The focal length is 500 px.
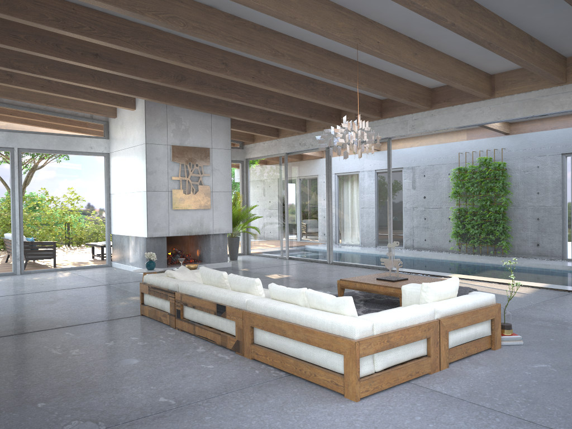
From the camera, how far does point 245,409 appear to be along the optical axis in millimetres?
3315

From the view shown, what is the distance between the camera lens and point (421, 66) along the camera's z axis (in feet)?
23.2

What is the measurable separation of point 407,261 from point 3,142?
9542 mm

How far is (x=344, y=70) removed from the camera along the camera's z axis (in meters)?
7.77

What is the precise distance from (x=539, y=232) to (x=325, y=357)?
33.2 ft

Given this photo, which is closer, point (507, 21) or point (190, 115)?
point (507, 21)

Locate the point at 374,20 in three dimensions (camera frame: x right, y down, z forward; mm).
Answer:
(1149, -2519, 6429)

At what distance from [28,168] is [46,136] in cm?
80

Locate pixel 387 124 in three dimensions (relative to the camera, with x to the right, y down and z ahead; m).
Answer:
(2.06, -1.83, 10.05)

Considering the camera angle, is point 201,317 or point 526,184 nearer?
point 201,317

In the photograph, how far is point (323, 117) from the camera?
421 inches

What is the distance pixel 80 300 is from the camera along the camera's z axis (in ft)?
24.3

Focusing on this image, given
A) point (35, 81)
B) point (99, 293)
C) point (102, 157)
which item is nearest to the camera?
point (99, 293)

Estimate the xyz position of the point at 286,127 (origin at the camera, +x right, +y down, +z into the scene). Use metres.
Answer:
(0.02, -2.04, 11.57)

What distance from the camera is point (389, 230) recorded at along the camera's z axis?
33.6 ft

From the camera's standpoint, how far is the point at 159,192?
10.2 meters

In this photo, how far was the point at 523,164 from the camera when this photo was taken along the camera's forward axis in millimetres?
12190

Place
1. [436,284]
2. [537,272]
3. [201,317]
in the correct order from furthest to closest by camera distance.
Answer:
[537,272]
[201,317]
[436,284]

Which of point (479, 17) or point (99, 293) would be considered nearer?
point (479, 17)

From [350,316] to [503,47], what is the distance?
437 centimetres

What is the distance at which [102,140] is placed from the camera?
11.6 m

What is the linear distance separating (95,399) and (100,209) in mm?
8733

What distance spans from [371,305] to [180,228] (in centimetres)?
525
